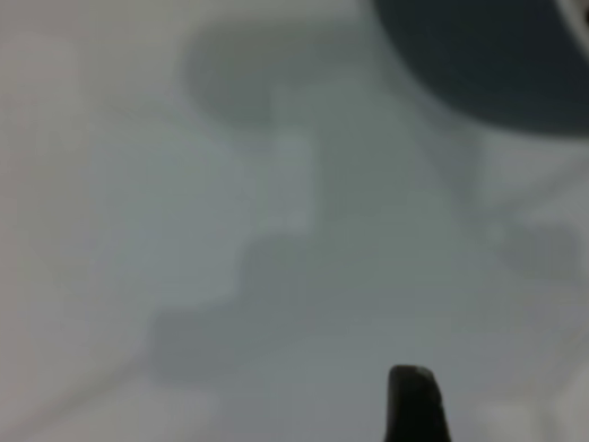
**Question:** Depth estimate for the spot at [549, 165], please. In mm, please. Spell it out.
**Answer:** two hundred eleven millimetres

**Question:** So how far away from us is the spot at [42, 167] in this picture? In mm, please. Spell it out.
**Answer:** one hundred eighty-nine millimetres

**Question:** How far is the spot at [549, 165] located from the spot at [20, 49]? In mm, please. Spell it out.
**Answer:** one hundred fifty-five millimetres

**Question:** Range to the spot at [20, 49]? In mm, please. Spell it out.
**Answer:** one hundred eighty-two millimetres

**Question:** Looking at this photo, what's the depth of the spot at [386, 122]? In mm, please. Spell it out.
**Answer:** two hundred one millimetres

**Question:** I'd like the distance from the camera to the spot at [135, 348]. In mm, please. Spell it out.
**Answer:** two hundred four millimetres

